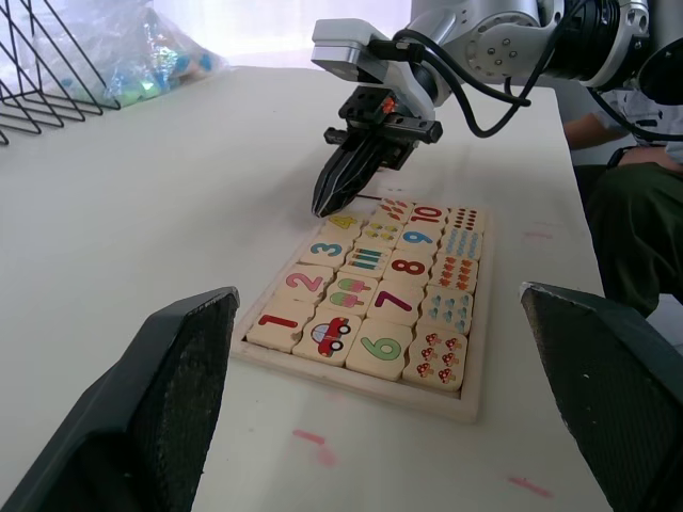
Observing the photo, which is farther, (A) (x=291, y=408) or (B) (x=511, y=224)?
(B) (x=511, y=224)

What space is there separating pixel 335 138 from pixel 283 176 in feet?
0.26

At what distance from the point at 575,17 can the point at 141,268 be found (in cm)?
34.8

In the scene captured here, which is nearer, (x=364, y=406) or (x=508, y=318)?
(x=364, y=406)

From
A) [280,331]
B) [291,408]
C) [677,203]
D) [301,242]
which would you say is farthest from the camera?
[677,203]

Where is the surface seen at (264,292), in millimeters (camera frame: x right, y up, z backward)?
(-45, -22, -253)

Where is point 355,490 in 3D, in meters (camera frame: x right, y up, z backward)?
(0.006, -0.091, -0.162)

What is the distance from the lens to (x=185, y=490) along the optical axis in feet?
0.23

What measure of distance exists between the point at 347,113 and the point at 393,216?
84 mm

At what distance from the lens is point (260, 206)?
347 mm

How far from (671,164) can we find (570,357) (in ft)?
3.43

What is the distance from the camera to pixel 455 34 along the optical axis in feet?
1.01

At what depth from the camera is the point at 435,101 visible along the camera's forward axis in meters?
0.33

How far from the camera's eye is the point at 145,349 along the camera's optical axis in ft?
0.21

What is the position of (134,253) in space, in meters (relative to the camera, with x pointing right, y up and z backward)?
(-0.141, 0.002, -0.289)

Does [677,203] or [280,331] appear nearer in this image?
[280,331]

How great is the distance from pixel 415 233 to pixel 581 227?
13.2 centimetres

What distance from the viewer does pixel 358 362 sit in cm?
20.9

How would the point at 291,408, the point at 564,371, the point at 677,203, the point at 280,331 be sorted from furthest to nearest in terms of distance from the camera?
the point at 677,203
the point at 280,331
the point at 291,408
the point at 564,371

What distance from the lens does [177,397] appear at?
0.07m

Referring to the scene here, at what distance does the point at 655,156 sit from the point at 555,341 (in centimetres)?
106.1

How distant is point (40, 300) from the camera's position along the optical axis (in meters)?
0.25

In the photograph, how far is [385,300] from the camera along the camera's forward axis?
9.72 inches
